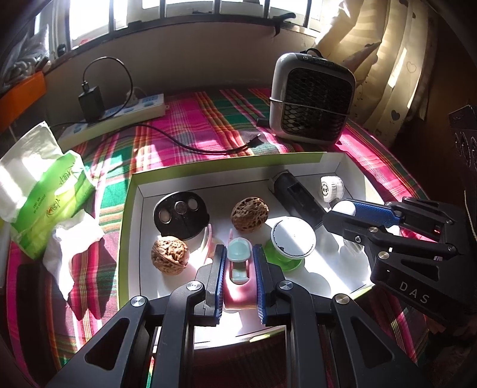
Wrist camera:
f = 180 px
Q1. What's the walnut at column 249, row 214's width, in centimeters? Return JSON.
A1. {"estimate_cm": 3.1}

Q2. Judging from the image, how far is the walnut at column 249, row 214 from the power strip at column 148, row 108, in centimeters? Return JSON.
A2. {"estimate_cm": 28.3}

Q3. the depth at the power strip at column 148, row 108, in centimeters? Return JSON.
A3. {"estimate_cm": 27.4}

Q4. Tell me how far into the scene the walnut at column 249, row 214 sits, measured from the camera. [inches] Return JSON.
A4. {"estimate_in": 5.5}

